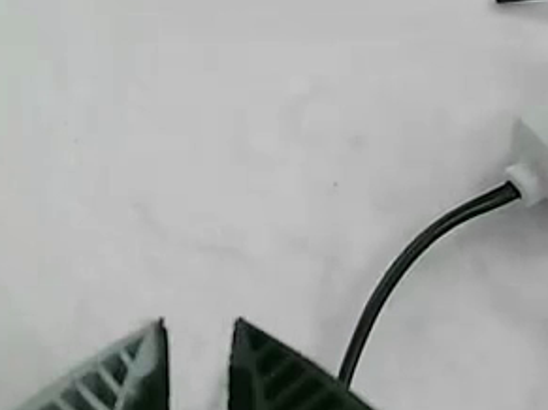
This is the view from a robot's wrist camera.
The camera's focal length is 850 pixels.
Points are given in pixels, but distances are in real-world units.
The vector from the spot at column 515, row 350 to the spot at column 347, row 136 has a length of 7.4 cm.
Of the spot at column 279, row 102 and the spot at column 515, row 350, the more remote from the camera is the spot at column 279, row 102.
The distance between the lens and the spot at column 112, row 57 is 27.4 cm.
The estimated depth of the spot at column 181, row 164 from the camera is 24.8 cm.
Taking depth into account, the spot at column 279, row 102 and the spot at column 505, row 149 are 6.5 cm apart.
